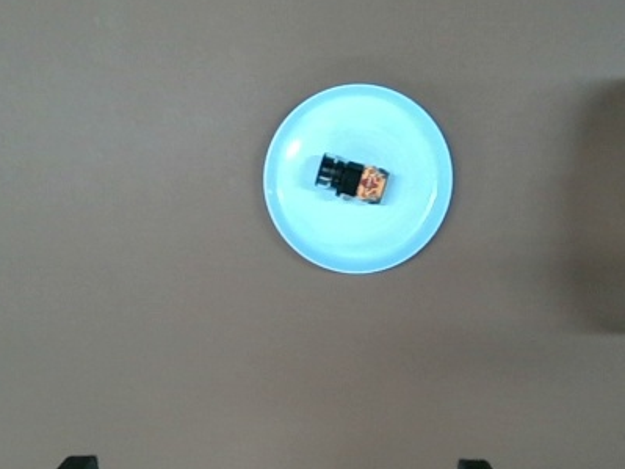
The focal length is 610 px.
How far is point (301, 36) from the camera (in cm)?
60.0
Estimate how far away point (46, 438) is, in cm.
66.8
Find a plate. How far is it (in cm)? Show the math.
Location: (362, 123)
Opposite edges: (263, 179), (451, 179)
Size in pixels = 451 − 263 = 188 px
Physical size ≈ 18.6 cm
Depth = focal length × physical size / size in pixels = 610 × 18.6 / 188 = 60.4 cm
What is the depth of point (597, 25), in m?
0.588
